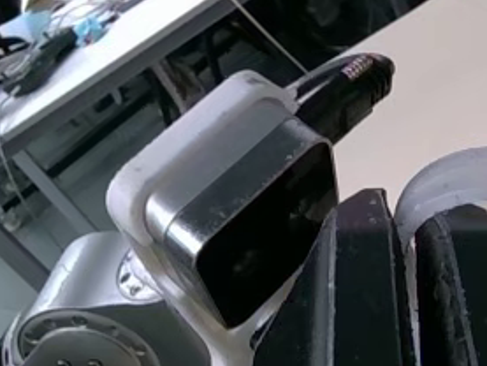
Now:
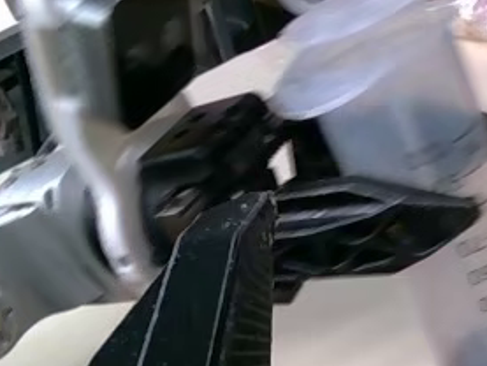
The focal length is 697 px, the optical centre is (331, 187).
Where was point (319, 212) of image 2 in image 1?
moved
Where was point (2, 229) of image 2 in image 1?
moved
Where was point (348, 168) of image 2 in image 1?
moved
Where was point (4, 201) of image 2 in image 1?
moved
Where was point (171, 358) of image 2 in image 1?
on the gripper
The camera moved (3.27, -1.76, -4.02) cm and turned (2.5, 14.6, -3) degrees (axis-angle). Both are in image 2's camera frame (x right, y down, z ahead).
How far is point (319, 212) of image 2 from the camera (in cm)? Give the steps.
Match in image 1: it moved, so can't triangulate
Estimated depth ≈ 18.6 cm
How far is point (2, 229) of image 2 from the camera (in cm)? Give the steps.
Match in image 1: it moved, so can't triangulate
Estimated depth ≈ 23.8 cm
